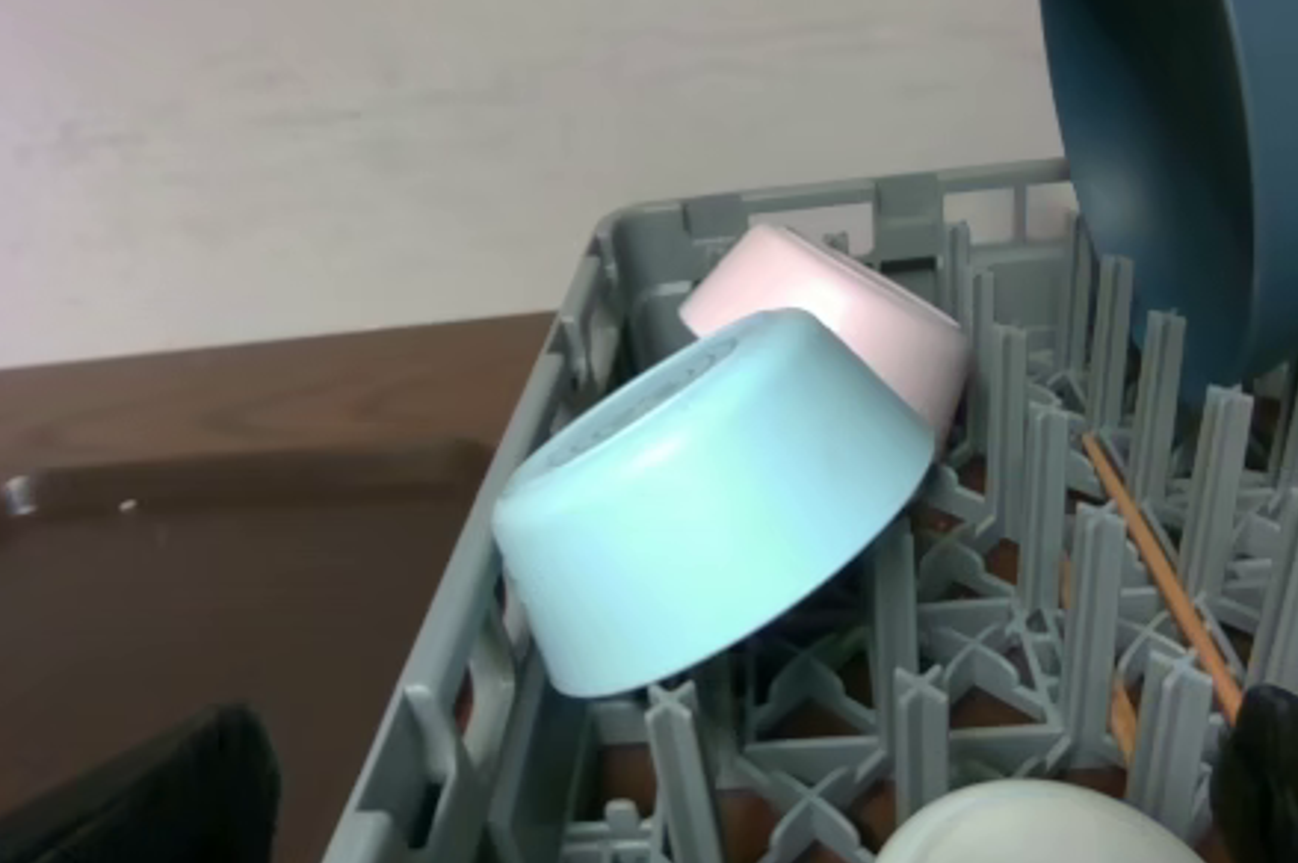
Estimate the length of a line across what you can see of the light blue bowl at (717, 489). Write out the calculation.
Physical span: about 10.1 cm
Edge pixels: (528, 613), (883, 383)
Span in pixels = sqrt((883 - 528)^2 + (613 - 383)^2) = 423 px
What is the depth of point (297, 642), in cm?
37.2
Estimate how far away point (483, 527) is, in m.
0.254
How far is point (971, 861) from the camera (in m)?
0.150
